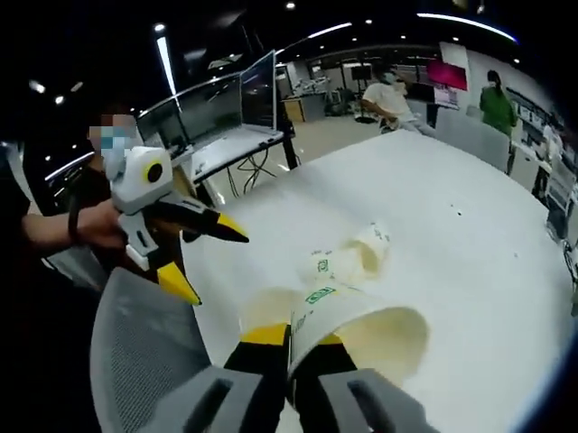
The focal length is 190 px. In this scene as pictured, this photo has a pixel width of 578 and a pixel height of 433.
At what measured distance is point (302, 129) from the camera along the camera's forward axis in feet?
11.949

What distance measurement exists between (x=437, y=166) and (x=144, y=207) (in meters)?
0.806

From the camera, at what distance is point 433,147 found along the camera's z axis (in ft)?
2.038

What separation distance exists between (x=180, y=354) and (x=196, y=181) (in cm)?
38.1

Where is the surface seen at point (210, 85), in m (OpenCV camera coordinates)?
(-2.297, -4.270, 3.940)

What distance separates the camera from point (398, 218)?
1.202 feet

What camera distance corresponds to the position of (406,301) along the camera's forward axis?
0.238m

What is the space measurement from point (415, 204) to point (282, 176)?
0.419 meters

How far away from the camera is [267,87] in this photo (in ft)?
1.282

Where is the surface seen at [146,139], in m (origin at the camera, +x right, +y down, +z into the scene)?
(-4.161, -2.690, 3.861)

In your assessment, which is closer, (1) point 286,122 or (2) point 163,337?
(2) point 163,337

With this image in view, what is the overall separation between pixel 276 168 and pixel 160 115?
461.5cm

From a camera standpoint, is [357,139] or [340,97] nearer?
[357,139]

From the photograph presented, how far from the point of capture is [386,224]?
0.364 meters

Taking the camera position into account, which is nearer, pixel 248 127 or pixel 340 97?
pixel 248 127

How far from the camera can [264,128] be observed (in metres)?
0.488

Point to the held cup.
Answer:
(362, 329)

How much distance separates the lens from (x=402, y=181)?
0.462 meters
